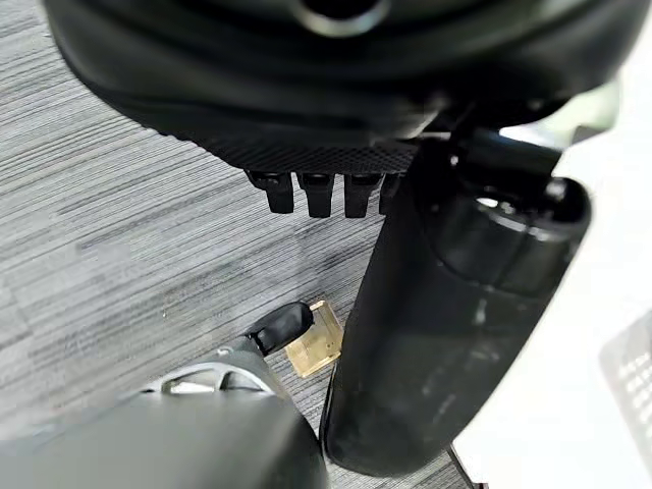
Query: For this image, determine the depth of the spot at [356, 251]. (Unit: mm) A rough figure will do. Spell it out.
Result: Six hundred forty-five millimetres.
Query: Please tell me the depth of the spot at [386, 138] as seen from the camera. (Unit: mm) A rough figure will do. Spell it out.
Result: Sixty-one millimetres.
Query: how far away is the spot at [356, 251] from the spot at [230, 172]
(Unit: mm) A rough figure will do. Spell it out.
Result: Three hundred five millimetres.
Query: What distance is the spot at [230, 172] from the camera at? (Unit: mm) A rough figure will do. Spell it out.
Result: Six hundred thirty-five millimetres.
